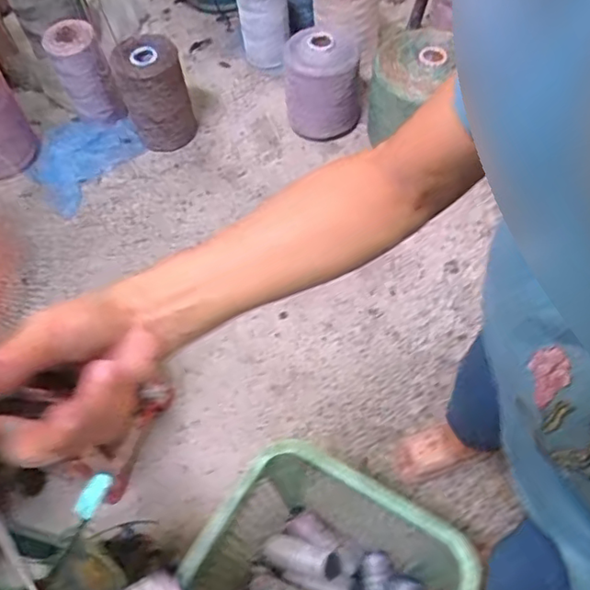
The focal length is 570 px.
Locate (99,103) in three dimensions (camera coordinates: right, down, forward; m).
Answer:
(-0.559, -0.548, 1.641)

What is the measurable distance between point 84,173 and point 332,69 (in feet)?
2.435

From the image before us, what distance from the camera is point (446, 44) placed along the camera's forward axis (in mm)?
1461

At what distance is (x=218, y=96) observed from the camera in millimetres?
1740

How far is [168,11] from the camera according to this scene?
6.255 feet

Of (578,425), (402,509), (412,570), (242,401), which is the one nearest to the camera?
(578,425)

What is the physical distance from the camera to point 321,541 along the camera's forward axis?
3.378ft

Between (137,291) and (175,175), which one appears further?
(175,175)

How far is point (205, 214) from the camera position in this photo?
1542 mm

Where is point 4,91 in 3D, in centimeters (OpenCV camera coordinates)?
(-73.4, -51.4, 144.7)

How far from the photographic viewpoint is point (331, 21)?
4.970 ft

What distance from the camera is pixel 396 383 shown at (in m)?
1.289

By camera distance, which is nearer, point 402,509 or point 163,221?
point 402,509

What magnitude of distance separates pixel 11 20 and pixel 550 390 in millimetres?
2078

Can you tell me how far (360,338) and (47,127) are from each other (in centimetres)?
113.3

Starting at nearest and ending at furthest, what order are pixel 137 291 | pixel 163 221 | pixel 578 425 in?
pixel 578 425 < pixel 137 291 < pixel 163 221

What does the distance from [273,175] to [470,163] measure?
4.158ft

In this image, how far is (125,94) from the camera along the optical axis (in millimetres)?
1444

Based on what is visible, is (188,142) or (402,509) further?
(188,142)

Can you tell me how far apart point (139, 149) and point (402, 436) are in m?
1.077

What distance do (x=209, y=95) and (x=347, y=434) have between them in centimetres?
110.4

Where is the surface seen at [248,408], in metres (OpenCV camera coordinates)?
(-0.103, 0.252, 1.271)

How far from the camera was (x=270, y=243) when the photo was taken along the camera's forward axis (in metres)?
0.375
